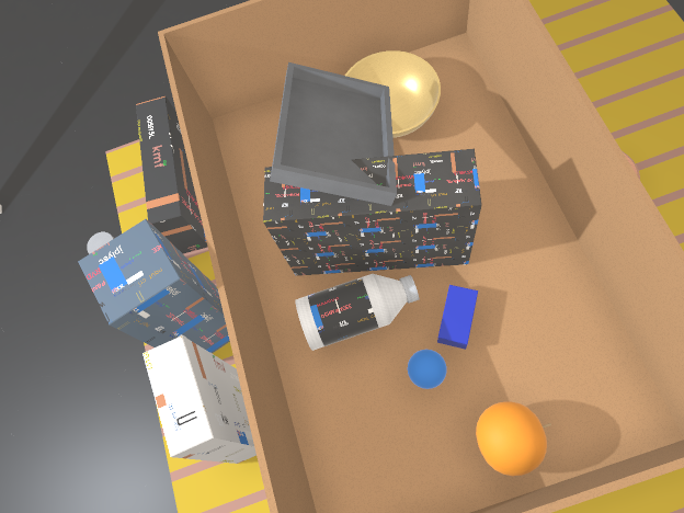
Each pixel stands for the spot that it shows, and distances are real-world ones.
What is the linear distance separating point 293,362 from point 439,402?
0.174m

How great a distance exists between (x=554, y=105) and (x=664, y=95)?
0.745 ft

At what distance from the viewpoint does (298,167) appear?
1.767 feet

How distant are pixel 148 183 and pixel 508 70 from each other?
1.530ft

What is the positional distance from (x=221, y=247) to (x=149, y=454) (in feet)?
3.842

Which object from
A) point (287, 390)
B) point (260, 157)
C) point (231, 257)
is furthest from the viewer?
point (260, 157)

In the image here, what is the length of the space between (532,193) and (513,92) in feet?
0.432

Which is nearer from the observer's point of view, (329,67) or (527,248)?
(527,248)

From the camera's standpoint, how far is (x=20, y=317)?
1733mm

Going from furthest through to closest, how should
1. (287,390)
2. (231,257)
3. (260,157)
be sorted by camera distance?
(260,157) → (287,390) → (231,257)

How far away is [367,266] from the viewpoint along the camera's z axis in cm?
67.6

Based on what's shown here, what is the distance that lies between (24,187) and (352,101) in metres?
1.688

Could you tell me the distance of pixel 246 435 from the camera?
0.559 metres

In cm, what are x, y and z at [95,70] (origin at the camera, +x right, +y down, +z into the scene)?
(-91.2, -68.9, 207.4)

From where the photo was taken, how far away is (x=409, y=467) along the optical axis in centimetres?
60.1

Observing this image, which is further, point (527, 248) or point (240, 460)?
point (527, 248)

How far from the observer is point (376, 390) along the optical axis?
0.635 metres

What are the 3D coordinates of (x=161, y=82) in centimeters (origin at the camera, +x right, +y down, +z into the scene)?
(-64.9, -62.5, 201.2)

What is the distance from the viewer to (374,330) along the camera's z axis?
2.169ft

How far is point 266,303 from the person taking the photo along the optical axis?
69.1 cm

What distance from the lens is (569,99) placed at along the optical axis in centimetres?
57.5

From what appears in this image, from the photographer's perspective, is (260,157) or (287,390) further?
(260,157)

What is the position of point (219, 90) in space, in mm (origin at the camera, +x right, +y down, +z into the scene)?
(-166, -226, 761)
